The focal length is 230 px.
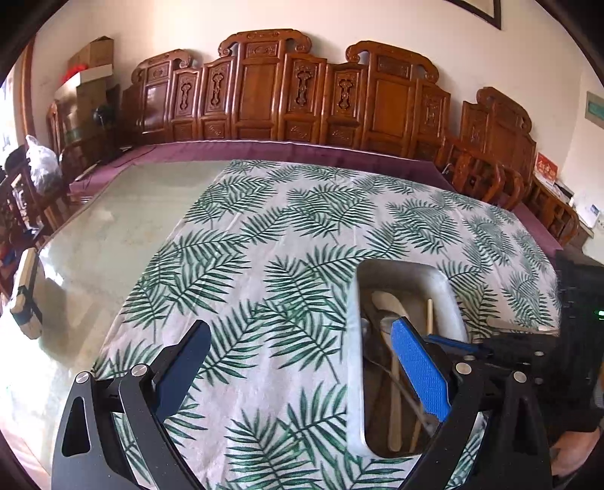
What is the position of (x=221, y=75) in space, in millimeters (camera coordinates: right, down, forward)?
(-453, -1019, 950)

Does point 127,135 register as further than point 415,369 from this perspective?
Yes

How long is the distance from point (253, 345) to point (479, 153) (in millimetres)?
1049

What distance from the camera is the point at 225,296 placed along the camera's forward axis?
0.272 m

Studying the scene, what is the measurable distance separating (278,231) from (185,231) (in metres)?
0.160

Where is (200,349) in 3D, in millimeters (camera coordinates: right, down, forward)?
(-48, 44, 97)

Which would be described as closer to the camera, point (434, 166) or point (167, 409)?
point (167, 409)

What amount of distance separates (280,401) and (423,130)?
1.333 meters

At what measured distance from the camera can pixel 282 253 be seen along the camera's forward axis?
1.096ft

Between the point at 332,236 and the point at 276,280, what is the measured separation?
0.420 feet

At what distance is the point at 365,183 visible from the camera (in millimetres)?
530

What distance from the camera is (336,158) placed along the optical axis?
36.58 inches

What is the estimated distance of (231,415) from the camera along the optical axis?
0.172 m

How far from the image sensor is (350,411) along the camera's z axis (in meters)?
0.167

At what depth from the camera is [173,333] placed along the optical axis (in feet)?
0.742

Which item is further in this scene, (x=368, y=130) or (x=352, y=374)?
(x=368, y=130)

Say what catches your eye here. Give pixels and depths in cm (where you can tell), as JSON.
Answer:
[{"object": "palm-leaf tablecloth", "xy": [287, 242], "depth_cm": 35.2}, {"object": "phone-like block", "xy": [27, 297]}, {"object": "glass-topped table", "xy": [124, 211]}, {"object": "grey rectangular tray", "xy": [449, 297], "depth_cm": 23.0}, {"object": "wooden spoon", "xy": [384, 300], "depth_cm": 26.3}]

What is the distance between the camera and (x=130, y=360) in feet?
0.622
